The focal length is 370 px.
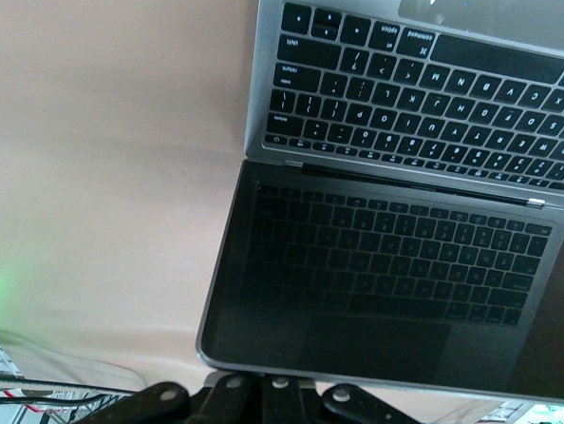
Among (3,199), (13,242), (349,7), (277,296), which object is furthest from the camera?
(13,242)

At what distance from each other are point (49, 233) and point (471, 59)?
397mm

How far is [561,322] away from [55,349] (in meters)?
0.591

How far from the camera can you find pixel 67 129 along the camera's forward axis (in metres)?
0.289

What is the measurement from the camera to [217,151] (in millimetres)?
300

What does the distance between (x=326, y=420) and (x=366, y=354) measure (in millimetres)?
76

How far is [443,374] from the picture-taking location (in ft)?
0.569

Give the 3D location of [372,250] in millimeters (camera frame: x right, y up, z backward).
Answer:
(60, -25, -241)

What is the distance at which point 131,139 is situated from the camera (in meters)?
0.293

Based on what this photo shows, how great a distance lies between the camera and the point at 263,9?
226mm

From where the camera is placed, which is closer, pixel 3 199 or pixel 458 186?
pixel 458 186

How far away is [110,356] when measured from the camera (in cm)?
53.3

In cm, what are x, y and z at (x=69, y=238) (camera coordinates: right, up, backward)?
(-21.2, -2.6, -36.9)

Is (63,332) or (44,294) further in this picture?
(63,332)

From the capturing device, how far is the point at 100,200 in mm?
336

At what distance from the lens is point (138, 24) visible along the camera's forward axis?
23.7cm

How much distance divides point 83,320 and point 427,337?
440 mm

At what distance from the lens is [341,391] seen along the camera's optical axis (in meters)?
0.109

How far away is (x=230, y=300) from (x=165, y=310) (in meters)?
0.300

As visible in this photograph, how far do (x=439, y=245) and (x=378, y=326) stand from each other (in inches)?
3.80

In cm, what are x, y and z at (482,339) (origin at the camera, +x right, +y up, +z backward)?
(10.9, -6.9, -19.5)

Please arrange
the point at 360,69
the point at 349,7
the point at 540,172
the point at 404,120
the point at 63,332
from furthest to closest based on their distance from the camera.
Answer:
the point at 63,332, the point at 540,172, the point at 404,120, the point at 360,69, the point at 349,7

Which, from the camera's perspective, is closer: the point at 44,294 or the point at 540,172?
the point at 540,172
